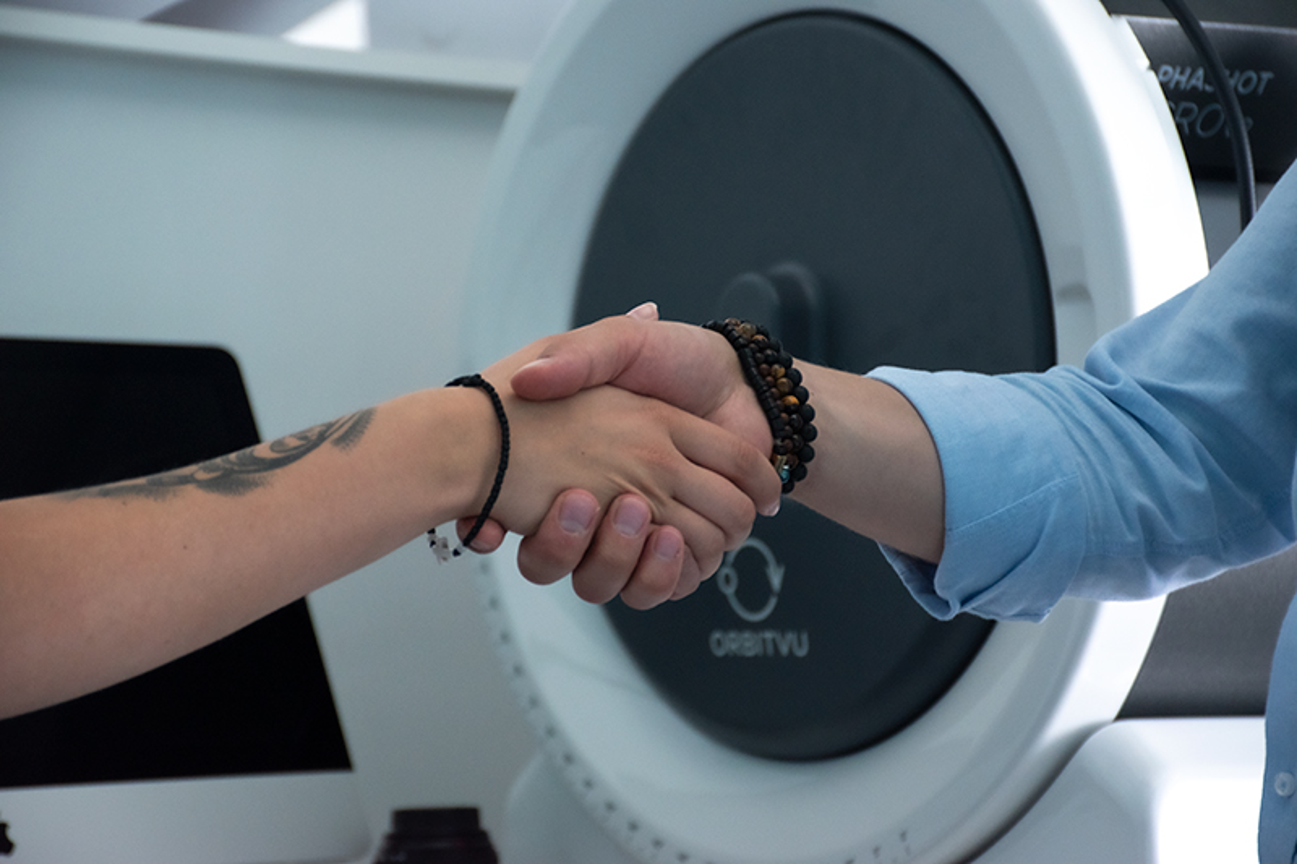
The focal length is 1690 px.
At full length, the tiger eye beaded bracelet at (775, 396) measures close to 70 millimetres.
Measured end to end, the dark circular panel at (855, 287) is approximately 368 millimetres.
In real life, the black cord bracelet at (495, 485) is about 66 millimetres long.
